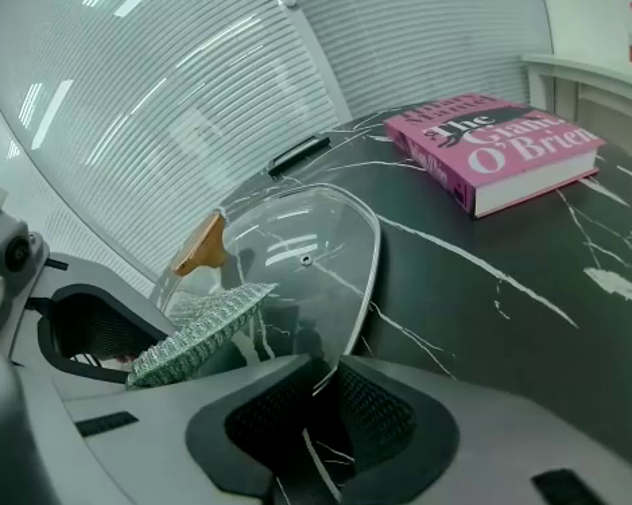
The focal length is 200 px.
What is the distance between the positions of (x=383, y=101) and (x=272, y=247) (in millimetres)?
598

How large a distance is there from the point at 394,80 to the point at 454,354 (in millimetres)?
715

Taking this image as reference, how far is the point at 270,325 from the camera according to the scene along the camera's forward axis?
0.525ft

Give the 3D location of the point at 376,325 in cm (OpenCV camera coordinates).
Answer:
(3.7, 4.6, 11.9)

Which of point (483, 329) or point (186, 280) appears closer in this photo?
point (483, 329)

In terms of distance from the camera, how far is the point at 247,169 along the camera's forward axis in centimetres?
59.9

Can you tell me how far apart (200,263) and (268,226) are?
120 millimetres

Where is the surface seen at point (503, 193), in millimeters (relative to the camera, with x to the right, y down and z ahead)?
(135, -43, 111)

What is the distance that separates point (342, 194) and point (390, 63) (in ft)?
1.848

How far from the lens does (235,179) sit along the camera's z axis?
61.5 centimetres

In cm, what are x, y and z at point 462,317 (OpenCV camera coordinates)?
(8.2, 3.7, 9.5)

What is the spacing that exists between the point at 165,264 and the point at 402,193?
947 millimetres

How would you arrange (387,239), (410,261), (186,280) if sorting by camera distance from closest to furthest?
(410,261) < (387,239) < (186,280)

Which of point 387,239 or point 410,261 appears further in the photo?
point 387,239

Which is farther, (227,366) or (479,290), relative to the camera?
(227,366)

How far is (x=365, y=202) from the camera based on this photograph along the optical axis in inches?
8.21

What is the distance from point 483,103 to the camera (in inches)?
7.25

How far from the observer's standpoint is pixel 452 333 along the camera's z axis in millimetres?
93

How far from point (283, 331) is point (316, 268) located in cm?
5.9

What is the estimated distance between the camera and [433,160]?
0.542 feet

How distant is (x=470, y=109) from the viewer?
18.5cm

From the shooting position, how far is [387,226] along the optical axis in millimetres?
170

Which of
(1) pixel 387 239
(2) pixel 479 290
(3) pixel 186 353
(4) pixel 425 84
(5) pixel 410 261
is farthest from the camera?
(4) pixel 425 84
